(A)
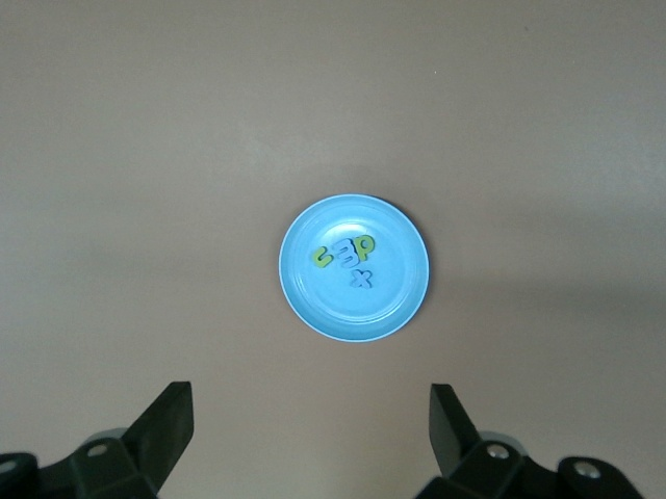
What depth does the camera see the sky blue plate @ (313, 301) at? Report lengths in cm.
56.6
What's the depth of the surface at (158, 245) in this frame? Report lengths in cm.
61.1
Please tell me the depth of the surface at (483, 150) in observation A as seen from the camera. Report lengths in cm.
50.0
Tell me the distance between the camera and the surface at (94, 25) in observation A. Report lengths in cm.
57.2
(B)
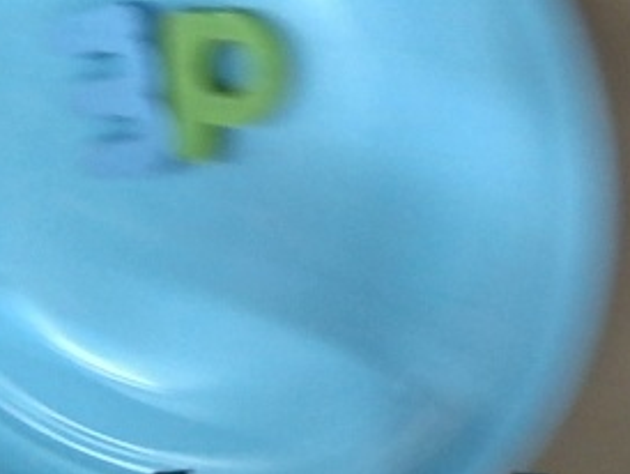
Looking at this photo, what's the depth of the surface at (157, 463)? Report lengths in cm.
22.7
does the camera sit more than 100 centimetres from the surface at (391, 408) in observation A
no
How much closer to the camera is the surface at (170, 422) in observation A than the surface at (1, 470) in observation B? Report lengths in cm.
10.5
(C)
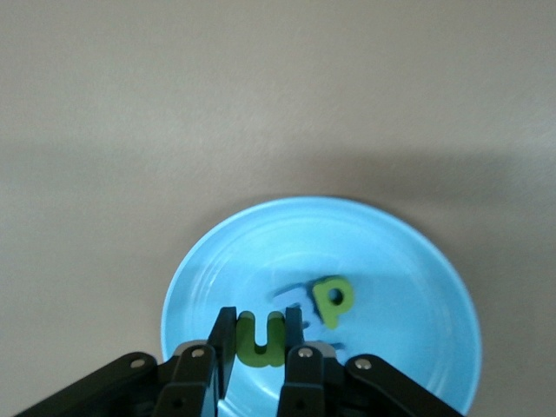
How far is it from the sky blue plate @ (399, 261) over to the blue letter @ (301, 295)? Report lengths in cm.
6.5
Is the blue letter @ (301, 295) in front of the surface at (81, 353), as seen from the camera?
yes
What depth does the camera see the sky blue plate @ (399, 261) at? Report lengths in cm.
20.9
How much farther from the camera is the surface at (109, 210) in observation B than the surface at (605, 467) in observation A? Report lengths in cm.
11.3
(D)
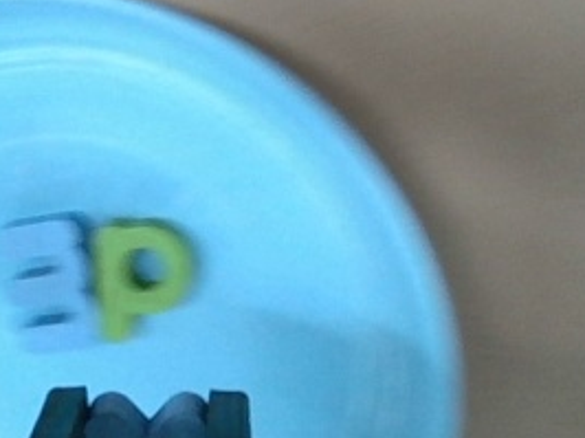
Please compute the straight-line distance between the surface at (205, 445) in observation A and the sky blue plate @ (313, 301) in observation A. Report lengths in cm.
31.9
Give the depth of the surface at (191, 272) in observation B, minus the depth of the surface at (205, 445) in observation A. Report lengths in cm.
-44.8
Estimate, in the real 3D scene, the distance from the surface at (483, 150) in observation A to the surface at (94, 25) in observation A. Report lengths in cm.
56.9
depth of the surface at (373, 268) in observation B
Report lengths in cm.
19.4
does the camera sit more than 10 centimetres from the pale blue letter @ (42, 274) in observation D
yes
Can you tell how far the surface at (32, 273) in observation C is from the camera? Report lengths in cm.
26.1
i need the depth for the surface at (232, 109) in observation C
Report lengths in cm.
21.9
